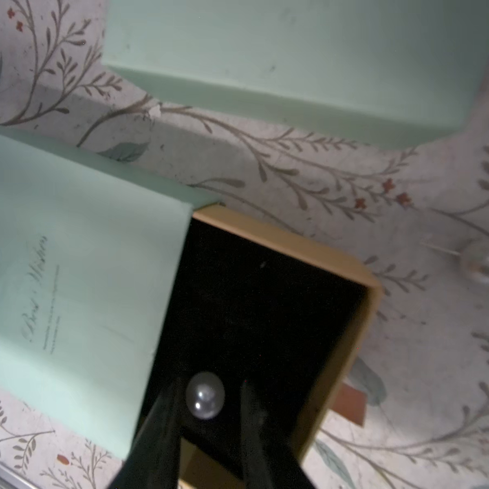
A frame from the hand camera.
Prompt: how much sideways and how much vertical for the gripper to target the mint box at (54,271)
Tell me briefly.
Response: 0.056 m left and 0.036 m up.

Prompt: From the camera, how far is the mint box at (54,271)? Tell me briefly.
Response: About 0.095 m.

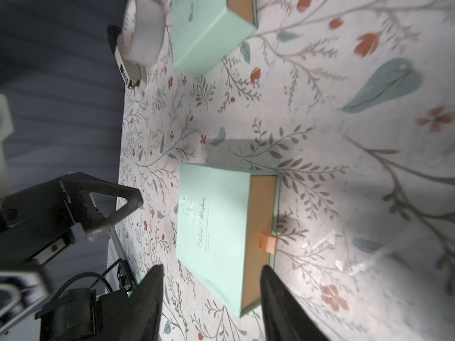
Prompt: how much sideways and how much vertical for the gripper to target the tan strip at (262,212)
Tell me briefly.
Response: 0.033 m right and 0.002 m up.

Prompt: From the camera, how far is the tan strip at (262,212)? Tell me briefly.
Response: About 0.134 m.

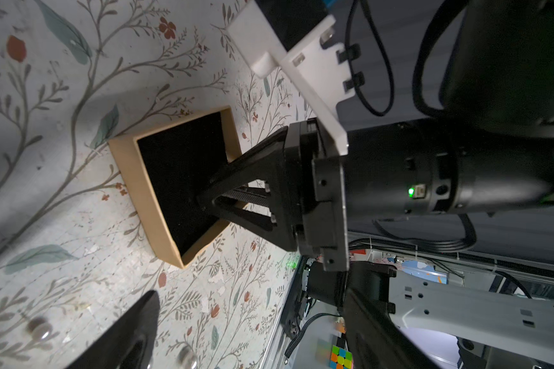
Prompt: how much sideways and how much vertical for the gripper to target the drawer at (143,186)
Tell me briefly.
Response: 0.063 m left and 0.027 m up.

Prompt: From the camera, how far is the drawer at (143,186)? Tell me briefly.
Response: About 0.127 m.

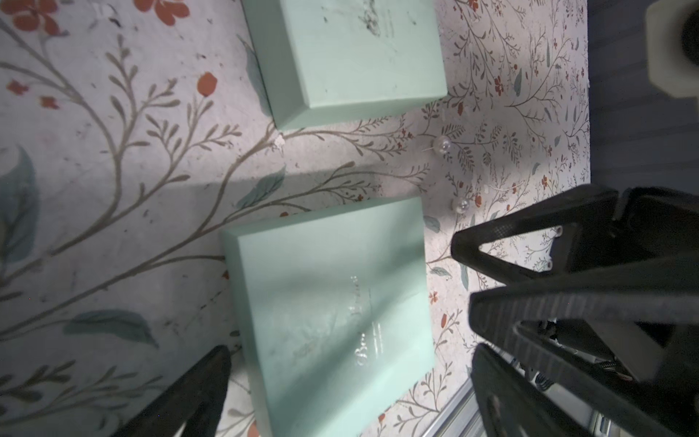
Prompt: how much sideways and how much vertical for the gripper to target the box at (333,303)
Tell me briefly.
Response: 0.006 m left and 0.016 m up.

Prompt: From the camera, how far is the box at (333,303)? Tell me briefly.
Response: About 0.097 m.

